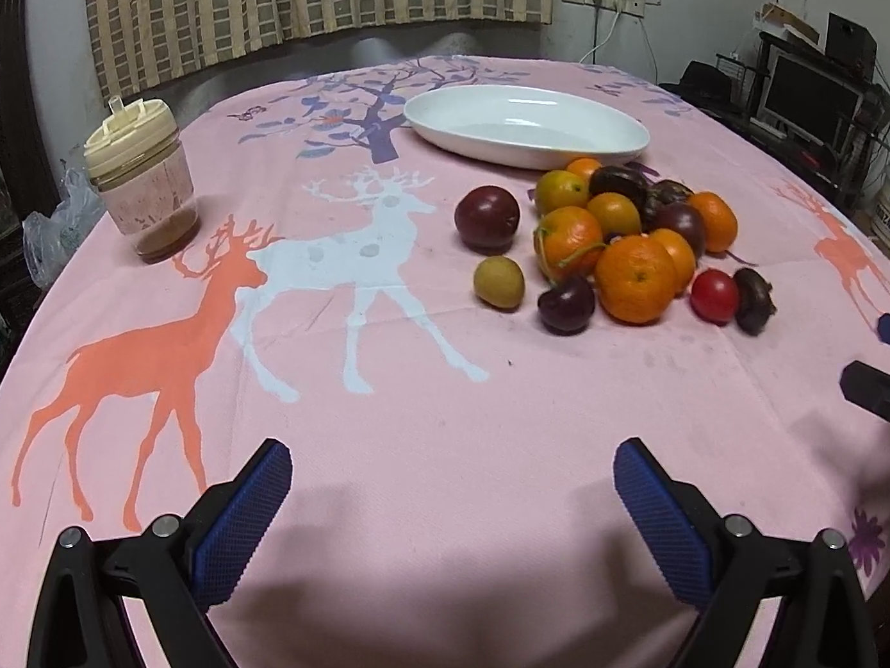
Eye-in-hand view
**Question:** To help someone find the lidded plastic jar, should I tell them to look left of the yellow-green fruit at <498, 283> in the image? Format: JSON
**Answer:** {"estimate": "yes"}

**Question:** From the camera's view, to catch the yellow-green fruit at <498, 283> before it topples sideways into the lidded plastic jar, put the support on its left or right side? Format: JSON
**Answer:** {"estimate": "left"}

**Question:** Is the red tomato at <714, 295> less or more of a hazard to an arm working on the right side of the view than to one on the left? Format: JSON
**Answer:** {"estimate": "more"}

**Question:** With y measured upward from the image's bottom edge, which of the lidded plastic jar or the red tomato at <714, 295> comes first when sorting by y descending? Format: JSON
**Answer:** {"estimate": "the lidded plastic jar"}

